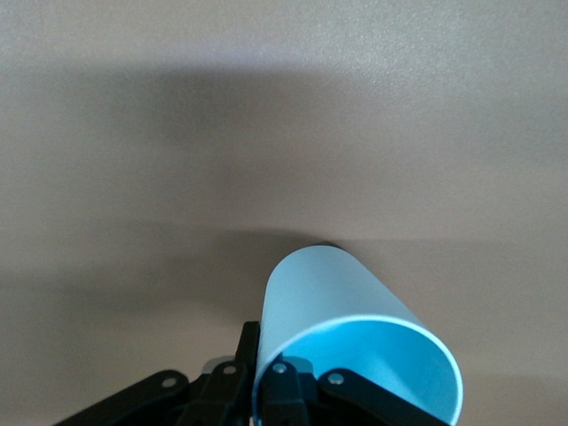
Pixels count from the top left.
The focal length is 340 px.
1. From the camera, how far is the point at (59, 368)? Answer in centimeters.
23.5 centimeters
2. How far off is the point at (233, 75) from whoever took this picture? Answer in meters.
0.160 meters
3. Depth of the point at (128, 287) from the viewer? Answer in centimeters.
20.7 centimeters
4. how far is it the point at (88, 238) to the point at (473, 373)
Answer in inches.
10.0 inches
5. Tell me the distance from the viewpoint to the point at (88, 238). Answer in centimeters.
19.6 centimeters
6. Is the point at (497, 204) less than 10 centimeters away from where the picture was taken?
Nope
